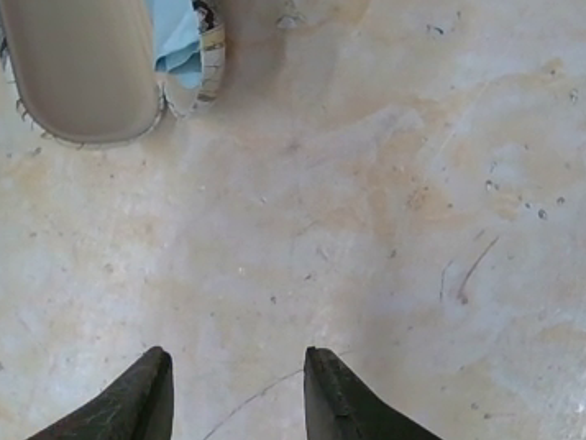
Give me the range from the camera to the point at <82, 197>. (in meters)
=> about 0.283 m
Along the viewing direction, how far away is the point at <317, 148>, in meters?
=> about 0.257 m
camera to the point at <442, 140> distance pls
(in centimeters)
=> about 24.5 cm
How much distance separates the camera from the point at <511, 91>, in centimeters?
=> about 24.0 cm
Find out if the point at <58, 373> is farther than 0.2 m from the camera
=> yes
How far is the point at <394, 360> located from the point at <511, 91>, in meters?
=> about 0.107 m
